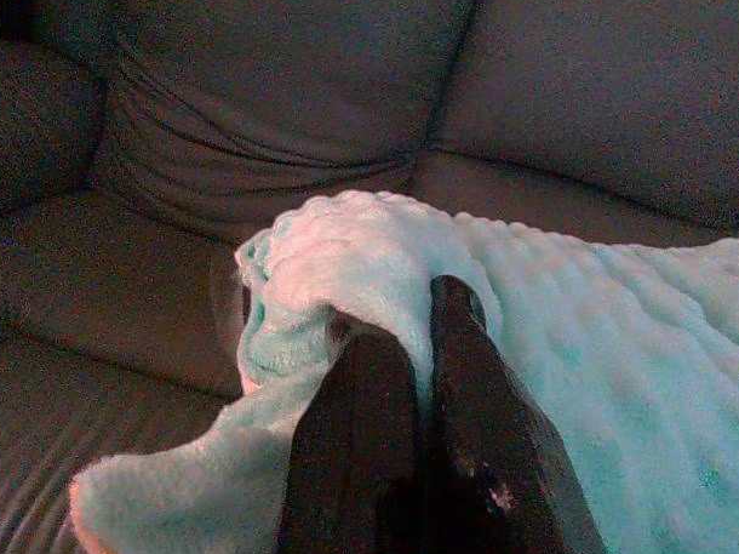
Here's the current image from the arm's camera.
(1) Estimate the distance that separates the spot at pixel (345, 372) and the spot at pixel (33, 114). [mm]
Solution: I get 638 mm.
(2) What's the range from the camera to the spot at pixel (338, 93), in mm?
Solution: Somewhere near 602 mm.
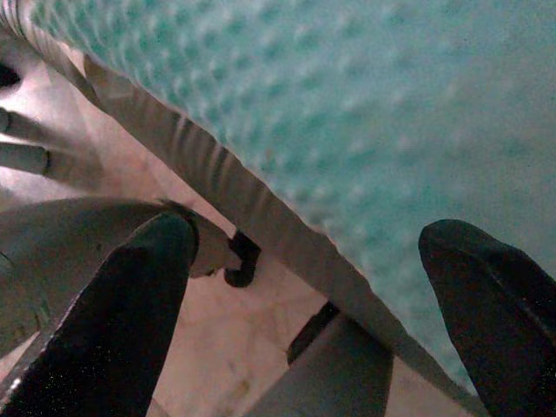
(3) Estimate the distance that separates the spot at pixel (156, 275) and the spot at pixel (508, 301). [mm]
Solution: I get 70 mm.
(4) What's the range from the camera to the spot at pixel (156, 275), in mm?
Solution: Somewhere near 75 mm.
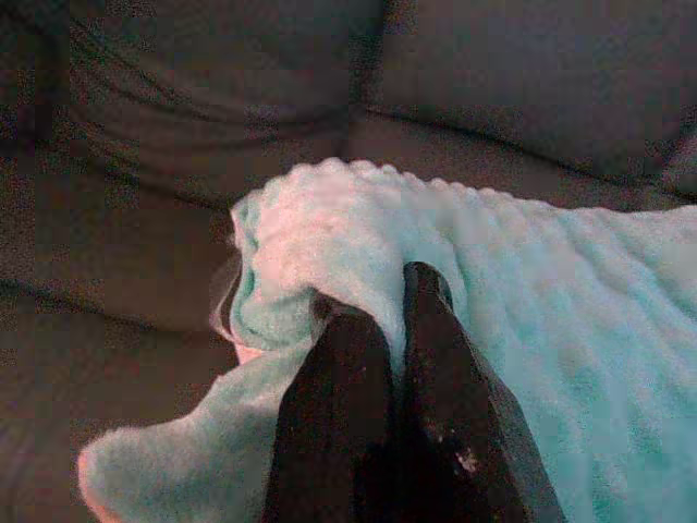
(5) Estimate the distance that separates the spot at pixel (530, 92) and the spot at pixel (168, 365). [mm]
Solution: I get 554 mm.
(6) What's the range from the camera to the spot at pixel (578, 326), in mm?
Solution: Somewhere near 111 mm.
